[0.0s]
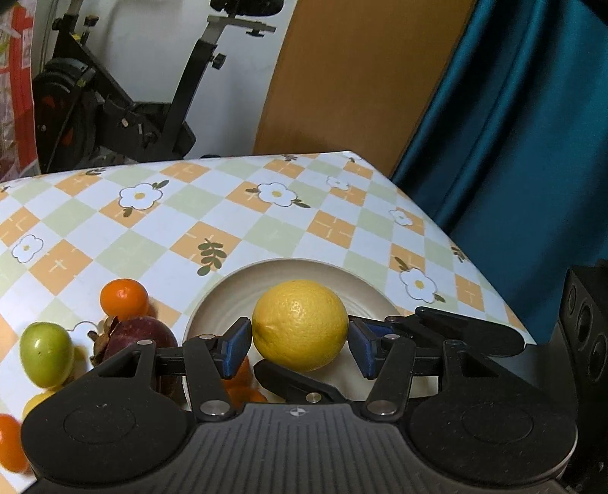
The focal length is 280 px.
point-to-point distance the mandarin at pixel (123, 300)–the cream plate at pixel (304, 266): 6.4in.
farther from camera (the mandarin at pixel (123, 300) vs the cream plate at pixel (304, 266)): The cream plate.
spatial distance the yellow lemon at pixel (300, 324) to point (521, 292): 18.1in.
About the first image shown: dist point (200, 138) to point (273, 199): 37.4in.
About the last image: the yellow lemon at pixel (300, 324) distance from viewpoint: 5.4in.
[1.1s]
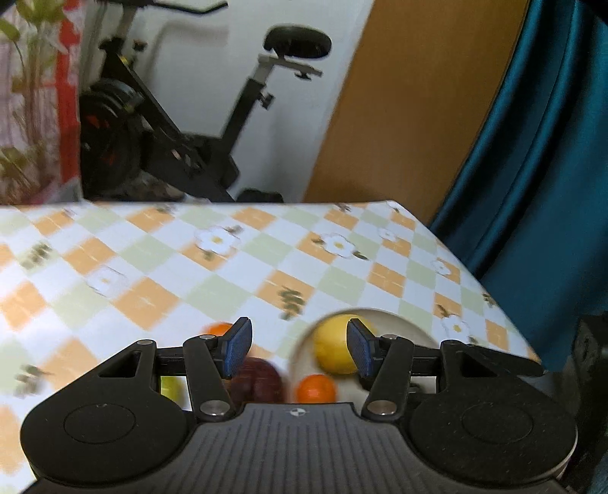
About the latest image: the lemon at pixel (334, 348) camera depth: 9.3in.
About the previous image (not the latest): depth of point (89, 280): 8.2in.
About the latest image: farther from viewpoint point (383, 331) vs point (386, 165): Point (386, 165).
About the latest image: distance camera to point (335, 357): 9.2in.
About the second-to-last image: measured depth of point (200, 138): 43.9in.
